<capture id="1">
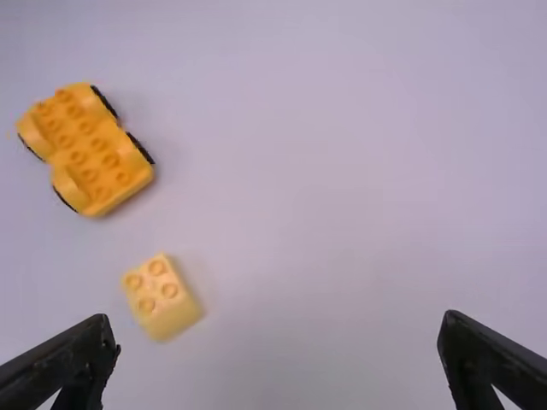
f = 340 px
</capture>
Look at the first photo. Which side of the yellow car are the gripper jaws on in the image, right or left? Right
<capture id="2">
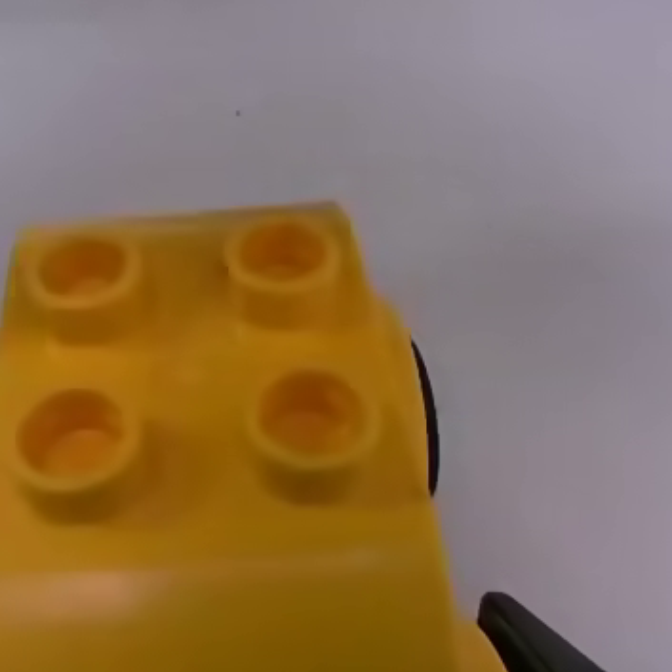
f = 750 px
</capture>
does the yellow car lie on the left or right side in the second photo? Left
